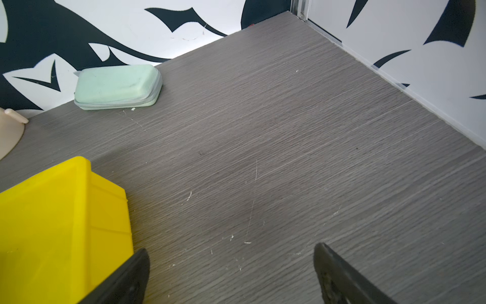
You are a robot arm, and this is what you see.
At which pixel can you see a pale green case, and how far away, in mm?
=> [118, 87], 291 mm
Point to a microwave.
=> Not in frame.
